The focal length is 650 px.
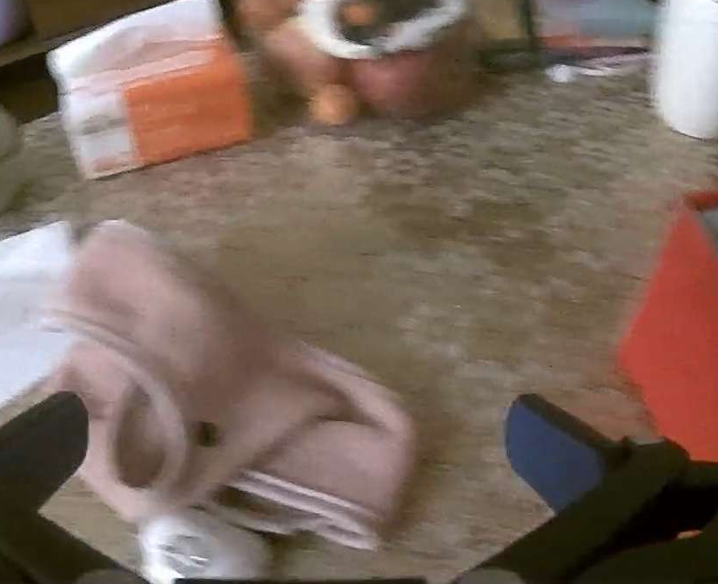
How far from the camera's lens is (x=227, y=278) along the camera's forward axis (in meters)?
0.377

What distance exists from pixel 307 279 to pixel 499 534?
7.21 inches

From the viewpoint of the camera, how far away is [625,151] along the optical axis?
1.520 feet

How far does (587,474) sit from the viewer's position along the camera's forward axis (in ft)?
0.332

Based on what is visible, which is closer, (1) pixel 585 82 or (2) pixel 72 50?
(2) pixel 72 50

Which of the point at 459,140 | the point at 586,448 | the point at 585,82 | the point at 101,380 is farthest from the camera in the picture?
the point at 585,82

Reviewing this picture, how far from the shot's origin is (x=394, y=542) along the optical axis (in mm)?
269

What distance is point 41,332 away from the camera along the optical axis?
34.4cm

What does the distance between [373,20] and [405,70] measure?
0.145 ft

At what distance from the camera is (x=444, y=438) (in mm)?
305

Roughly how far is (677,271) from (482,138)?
238 mm

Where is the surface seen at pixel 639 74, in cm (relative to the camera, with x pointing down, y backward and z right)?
(-19.9, -54.7, 26.8)

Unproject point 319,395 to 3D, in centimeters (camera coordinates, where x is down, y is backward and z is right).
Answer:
(4.8, -29.9, -1.8)

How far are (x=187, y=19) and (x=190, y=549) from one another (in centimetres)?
35.7

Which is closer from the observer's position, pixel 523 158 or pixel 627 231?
pixel 627 231

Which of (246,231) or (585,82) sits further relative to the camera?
(585,82)

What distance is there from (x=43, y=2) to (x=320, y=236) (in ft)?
4.208

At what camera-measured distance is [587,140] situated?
0.471m

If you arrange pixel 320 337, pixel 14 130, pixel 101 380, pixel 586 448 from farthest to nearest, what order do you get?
pixel 14 130, pixel 320 337, pixel 101 380, pixel 586 448

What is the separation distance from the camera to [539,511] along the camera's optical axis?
276 mm

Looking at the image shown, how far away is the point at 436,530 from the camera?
0.894 ft

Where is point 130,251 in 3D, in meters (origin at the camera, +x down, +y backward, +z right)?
(-0.018, -0.282, -0.104)

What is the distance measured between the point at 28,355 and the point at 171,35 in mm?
246
